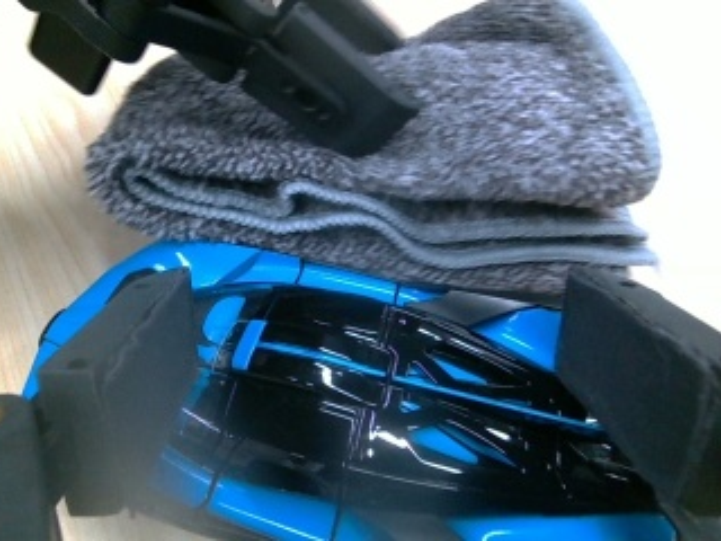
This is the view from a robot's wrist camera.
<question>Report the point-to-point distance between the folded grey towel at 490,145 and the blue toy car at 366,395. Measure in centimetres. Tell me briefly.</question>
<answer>Around 6.6 cm, point to point.</answer>
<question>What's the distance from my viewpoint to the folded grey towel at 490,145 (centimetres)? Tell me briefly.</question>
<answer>Around 11.8 cm.</answer>
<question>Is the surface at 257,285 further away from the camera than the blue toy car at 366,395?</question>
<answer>yep</answer>
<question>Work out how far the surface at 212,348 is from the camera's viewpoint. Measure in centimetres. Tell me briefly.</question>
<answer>10.5 cm, roughly.</answer>
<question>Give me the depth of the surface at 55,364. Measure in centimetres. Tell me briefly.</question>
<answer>It's 6.0 cm away.</answer>
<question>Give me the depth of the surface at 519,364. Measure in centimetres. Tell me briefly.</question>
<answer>Roughly 10.1 cm.</answer>
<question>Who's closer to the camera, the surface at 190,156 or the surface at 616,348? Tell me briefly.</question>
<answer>Going with the surface at 616,348.</answer>
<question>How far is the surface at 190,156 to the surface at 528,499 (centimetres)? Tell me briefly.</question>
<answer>My estimate is 10.3 cm.</answer>
